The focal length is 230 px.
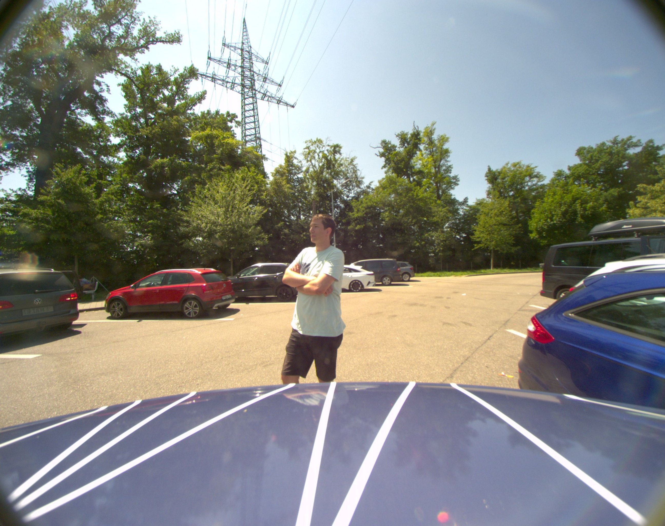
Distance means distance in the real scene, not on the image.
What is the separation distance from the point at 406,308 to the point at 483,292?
5918 millimetres

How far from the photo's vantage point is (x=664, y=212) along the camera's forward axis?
1335 centimetres

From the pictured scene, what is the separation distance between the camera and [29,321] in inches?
199

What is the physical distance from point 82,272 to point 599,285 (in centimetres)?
2660

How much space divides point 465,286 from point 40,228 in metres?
22.2

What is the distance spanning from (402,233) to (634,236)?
23900mm

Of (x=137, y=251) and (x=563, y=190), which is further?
(x=563, y=190)

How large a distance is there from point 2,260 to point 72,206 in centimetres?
933

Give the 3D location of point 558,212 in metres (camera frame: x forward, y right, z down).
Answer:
(24.57, 23.67, -5.60)

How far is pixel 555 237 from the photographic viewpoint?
26826 millimetres

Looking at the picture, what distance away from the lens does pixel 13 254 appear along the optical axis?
61.5 ft

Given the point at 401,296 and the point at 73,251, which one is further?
the point at 73,251

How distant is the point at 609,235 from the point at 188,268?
24145 mm

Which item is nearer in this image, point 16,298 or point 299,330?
point 299,330

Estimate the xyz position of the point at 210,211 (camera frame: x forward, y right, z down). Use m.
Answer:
(16.93, -8.96, -3.92)

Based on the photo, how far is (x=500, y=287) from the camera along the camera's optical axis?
1308 cm

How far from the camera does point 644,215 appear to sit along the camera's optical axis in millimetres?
14987

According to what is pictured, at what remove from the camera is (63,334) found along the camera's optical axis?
5987mm

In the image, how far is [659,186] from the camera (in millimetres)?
13636

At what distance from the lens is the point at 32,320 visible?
5.04 meters

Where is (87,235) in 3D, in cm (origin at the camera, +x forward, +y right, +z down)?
(1192, -1256, -153)

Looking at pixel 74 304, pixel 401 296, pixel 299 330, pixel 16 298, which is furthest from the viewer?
pixel 401 296

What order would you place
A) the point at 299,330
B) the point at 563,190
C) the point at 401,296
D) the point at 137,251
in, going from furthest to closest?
the point at 563,190 → the point at 137,251 → the point at 401,296 → the point at 299,330
